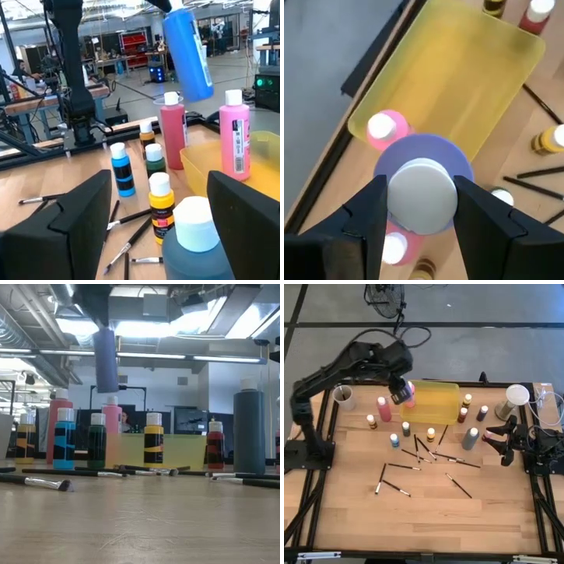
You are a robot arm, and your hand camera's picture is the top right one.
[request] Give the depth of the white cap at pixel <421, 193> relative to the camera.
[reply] 9.5 cm
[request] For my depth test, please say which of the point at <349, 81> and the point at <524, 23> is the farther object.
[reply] The point at <349, 81>
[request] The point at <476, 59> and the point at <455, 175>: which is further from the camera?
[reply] The point at <476, 59>
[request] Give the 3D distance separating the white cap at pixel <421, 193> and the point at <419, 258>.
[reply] 34.6 cm
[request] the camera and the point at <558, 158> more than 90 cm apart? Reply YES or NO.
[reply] NO
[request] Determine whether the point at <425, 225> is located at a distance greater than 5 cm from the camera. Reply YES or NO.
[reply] YES
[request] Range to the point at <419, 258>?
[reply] 39.8 cm
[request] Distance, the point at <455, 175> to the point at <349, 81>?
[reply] 81.5 cm
